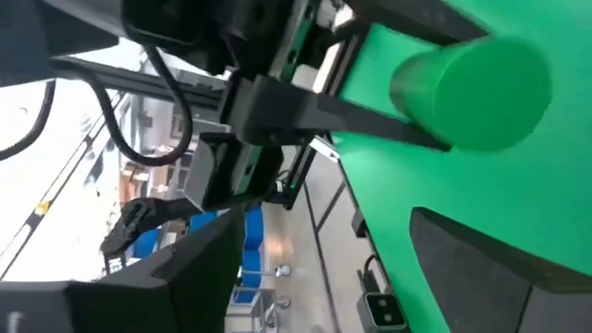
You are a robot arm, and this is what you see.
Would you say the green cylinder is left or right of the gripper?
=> Easy: right.
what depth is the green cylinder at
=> 8.2 cm from the camera.
